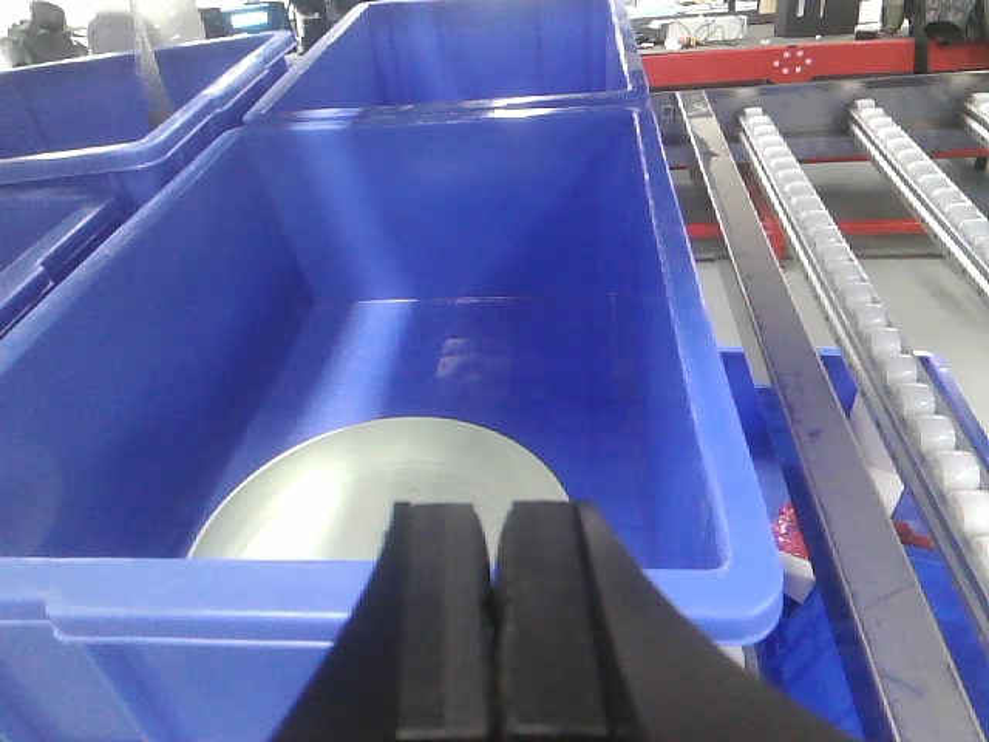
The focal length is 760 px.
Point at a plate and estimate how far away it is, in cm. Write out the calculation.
Pixel: (317, 503)
Edge pixels: (237, 488), (561, 488)
Apparent span = 561 - 237 = 324 px
True span ≈ 19.0 cm
Depth = focal length * true span / apparent span = 760 * 19.0 / 324 = 44.6 cm
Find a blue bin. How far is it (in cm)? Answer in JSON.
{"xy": [294, 297], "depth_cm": 69.9}
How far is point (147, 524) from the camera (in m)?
0.464
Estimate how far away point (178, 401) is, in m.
0.512
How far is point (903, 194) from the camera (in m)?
0.906
